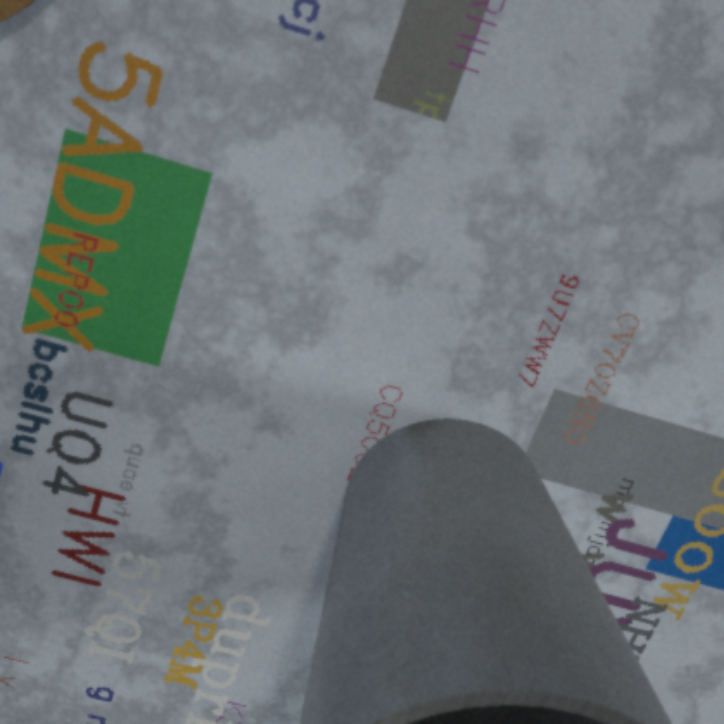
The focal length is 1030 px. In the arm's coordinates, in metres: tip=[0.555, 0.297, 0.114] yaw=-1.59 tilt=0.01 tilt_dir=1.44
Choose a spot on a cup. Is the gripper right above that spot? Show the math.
Cup: pixel (469, 617)
Going straight down, the gripper lands at: (388, 209)
Error right in the picture: about 0.012 m
Error up in the picture: about -0.047 m
Picture right, in the arm's axes = (cos(yaw), sin(yaw)) = (cos(-1.59), sin(-1.59)) = (-0.019, -1.000)
Picture up, in the arm's axes = (-sin(yaw), cos(yaw)) = (1.000, -0.019)
Move = error right * picture right + error up * picture up = 0.012 * (-0.019, -1.000) + (-0.047) * (1.000, -0.019) = (-0.047, -0.011) m
New position = tip + move = (0.555, 0.297) + (-0.047, -0.011) = (0.508, 0.286) m
Length of the move = sqrt((-0.047)^2 + (-0.011)^2) = 0.048 m
Lined up (within 0.02 m)? 0.048 >= 0.02, so no
